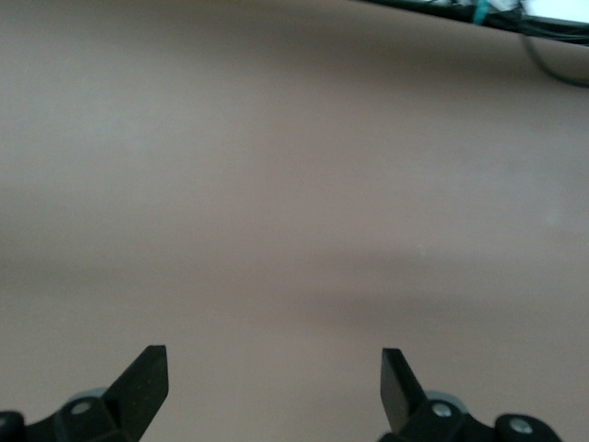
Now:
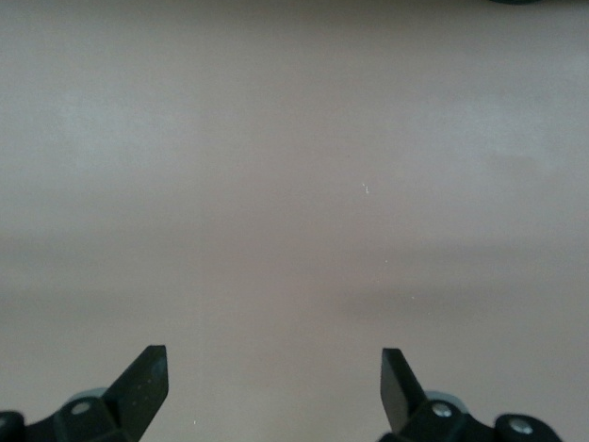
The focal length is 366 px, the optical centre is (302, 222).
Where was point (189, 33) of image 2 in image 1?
[270, 79]
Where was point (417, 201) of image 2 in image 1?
[473, 266]
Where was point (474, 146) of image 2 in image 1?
[533, 218]
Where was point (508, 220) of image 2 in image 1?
[557, 292]
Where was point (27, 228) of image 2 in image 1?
[77, 257]
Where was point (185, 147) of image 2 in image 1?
[251, 191]
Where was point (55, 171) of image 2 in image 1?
[113, 202]
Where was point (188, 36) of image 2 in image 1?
[268, 81]
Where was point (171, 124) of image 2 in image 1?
[239, 167]
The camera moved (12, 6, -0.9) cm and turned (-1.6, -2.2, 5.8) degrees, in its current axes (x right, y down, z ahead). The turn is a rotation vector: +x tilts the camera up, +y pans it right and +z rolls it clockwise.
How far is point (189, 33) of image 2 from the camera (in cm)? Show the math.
In image 1: (270, 79)
Lens distortion: small
Corrected for the turn = (270, 79) rotated by (1.6, 2.2, -5.8) degrees = (269, 71)
Disparity in x = 269 − 189 = 80 px
Pixels from centre = 269 − 302 = -33 px
Depth = (focal length × move right − pixels from centre × move ahead) ÷ disparity = (366 × 12 − (-33) × (-0.9)) ÷ 80 = (4392 − 29.7) ÷ 80 = 4362.3 ÷ 80 = 54.5 cm
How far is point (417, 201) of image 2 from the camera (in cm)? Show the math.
In image 1: (473, 266)
Lens distortion: small
Corrected for the turn = (473, 266) rotated by (1.6, 2.2, -5.8) degrees = (493, 238)
Disparity in x = 493 − 417 = 76 px
Pixels from centre = 493 − 302 = 191 px
Depth = (focal length × move right − pixels from centre × move ahead) ÷ disparity = (366 × 12 − 191 × (-0.9)) ÷ 76 = (4392 − (-171.9)) ÷ 76 = 4563.9 ÷ 76 = 60.1 cm
